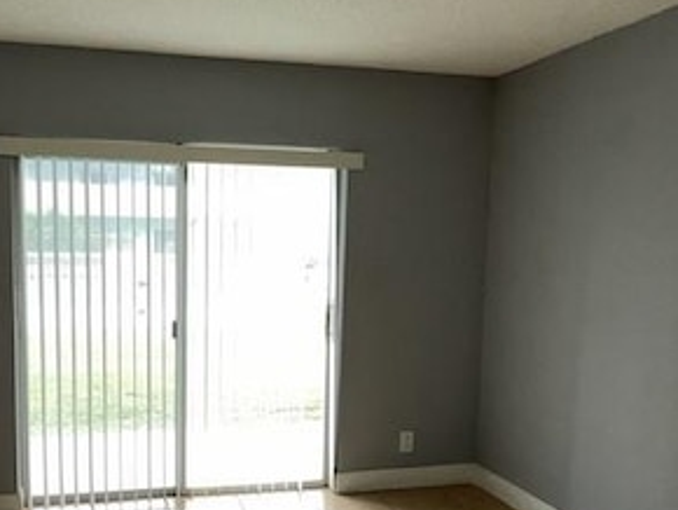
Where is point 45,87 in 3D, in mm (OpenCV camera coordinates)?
(-1407, -788, 3122)

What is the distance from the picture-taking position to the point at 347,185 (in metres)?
3.73

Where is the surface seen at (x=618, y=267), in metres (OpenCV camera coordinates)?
(1.16, 0.08, 3.10)

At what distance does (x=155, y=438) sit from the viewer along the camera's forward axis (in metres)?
3.40

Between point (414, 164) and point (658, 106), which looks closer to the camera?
point (658, 106)

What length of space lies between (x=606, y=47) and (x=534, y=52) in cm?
37

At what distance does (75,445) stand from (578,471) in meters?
2.45

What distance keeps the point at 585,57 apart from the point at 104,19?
83.9 inches

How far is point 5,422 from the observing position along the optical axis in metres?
3.07

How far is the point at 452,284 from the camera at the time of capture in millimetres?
3968

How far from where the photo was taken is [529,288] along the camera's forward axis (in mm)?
3656

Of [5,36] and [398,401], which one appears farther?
[398,401]

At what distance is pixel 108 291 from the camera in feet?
10.6

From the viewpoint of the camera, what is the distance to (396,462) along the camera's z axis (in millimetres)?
3881

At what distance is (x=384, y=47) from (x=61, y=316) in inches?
79.3

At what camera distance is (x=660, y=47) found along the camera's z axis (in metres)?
2.95

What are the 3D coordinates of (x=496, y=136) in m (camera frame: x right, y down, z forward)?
(0.83, -0.63, 3.99)

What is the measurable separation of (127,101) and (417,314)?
193cm

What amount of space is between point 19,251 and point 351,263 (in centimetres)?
173

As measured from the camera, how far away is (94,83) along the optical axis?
3.20m
